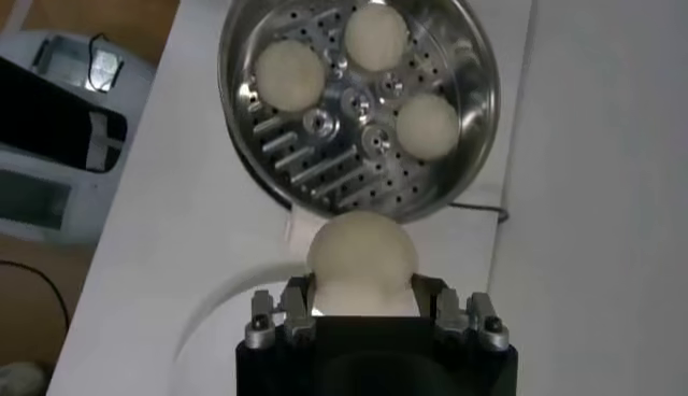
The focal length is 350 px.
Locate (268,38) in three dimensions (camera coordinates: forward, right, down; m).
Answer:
(0.406, -0.092, -0.186)

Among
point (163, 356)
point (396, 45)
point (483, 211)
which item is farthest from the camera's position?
point (483, 211)

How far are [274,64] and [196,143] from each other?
0.695 ft

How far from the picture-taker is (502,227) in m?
0.61

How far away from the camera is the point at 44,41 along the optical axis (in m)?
0.97

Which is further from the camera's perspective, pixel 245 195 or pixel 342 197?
pixel 245 195

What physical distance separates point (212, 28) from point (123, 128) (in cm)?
59.0

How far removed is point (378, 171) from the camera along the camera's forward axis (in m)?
0.43

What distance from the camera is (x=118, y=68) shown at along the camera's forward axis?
3.266 ft

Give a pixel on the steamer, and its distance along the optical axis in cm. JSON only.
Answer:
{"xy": [360, 103], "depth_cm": 42.8}

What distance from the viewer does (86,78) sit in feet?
3.29

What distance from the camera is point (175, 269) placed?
1.614 ft

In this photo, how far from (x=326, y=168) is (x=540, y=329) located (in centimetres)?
37.3

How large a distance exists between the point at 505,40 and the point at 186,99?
578 millimetres

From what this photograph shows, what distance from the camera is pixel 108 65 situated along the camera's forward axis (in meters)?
1.00

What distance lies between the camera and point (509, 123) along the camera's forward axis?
2.115 ft

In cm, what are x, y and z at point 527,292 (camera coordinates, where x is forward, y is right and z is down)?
(52.8, 27.0, 13.9)

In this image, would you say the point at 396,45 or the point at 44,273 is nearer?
the point at 396,45
